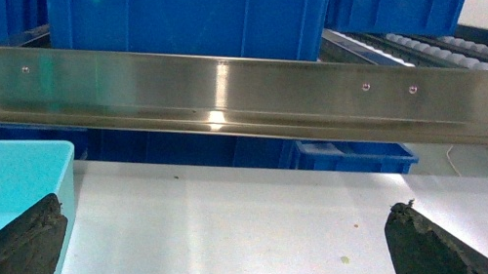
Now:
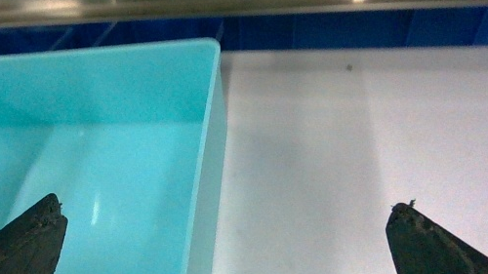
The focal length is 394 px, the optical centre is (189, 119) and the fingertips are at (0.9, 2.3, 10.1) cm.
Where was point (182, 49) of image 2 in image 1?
[43, 146]
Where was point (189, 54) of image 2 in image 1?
[49, 151]
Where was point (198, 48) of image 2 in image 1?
[58, 147]
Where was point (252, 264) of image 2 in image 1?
out of view
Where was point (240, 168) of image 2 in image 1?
[81, 250]
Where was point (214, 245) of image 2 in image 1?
out of view
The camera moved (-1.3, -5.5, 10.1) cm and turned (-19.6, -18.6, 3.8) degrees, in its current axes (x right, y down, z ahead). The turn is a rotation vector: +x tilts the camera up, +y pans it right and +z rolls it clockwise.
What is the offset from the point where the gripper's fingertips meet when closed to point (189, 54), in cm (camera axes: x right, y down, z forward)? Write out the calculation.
Match in image 1: (49, 151)
Lens distortion: small
Corrected for the turn = (49, 151) rotated by (19.6, 18.6, -3.8) degrees = (179, 20)
Parallax in y = 20 - 54 = -34 px
Pixels from centre = 20 - 119 = -99 px
Depth = (focal length * move down - pixels from centre * move ahead) / parallax = (394 * (-5.5) - (-99) * 10.1) / (-34) = (-2167 - (-999.9)) / (-34) = -1167.1 / (-34) = 34.3 cm
Right of the camera = (x - centre x) * depth / focal length = (189 - 189) * 34.3 / 394 = 0.0 cm
Down from the camera = (y - centre y) * depth / focal length = (54 - 119) * 34.3 / 394 = -5.7 cm
From the fingertips = (right, down, depth) - fingertips = (0.0, -5.7, 34.3) - (0.9, 2.3, 10.1) = (-0.9, -8.0, 24.2) cm
Between the fingers? no
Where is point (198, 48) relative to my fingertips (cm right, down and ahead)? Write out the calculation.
Match in image 1: (58, 147)
Lens distortion: small
Corrected for the turn = (58, 147) rotated by (19.6, 18.6, -3.8) degrees = (187, 15)
Parallax in y = 15 - 48 = -33 px
Pixels from centre = 15 - 119 = -104 px
Depth = (focal length * move down - pixels from centre * move ahead) / parallax = (394 * (-5.5) - (-104) * 10.1) / (-33) = (-2167 - (-1050.4)) / (-33) = -1116.6 / (-33) = 33.8 cm
Right of the camera = (x - centre x) * depth / focal length = (198 - 189) * 33.8 / 394 = 0.8 cm
Down from the camera = (y - centre y) * depth / focal length = (48 - 119) * 33.8 / 394 = -6.1 cm
From the fingertips = (right, down, depth) - fingertips = (0.8, -6.1, 33.8) - (0.9, 2.3, 10.1) = (-0.1, -8.4, 23.7) cm
Between the fingers? no
